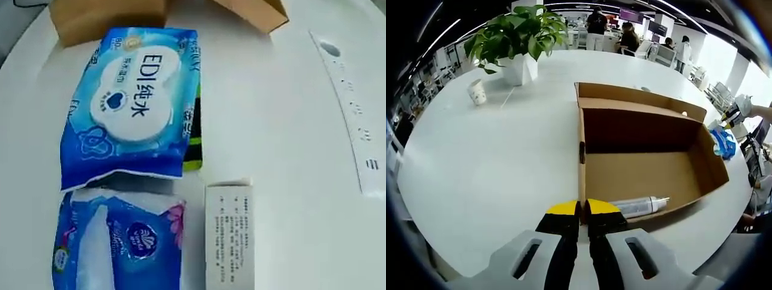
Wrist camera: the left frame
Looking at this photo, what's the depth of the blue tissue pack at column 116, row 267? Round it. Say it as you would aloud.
Nine centimetres
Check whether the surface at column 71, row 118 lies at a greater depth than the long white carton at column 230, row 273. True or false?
True
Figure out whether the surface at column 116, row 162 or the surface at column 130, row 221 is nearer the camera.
The surface at column 130, row 221
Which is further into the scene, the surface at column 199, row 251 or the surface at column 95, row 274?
The surface at column 199, row 251
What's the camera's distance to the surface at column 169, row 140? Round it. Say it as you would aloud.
Sixteen centimetres
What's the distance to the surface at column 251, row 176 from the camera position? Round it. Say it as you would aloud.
Eighteen centimetres
